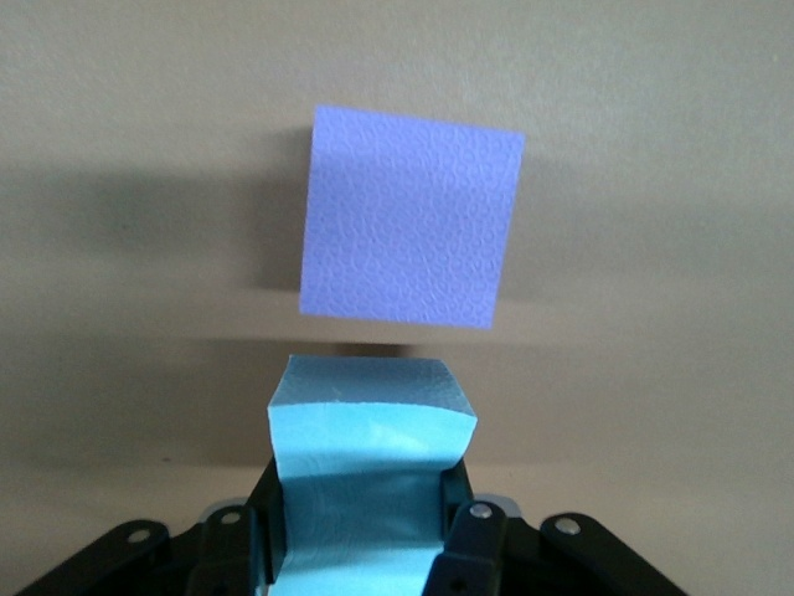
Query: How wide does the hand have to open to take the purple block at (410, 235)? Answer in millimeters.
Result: 54 mm
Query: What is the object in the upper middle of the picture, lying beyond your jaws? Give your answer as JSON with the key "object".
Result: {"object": "purple block with a textured top"}
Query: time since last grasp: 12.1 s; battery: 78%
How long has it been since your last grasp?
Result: 12.1 s
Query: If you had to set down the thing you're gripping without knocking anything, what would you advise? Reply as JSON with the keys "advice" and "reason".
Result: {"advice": "Lower it gently onto a clear patch of the surface before opening the jaws", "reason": "Letting go early could make it drop or tip into something nearby"}
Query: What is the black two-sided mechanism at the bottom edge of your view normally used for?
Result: Gripping and holding objects
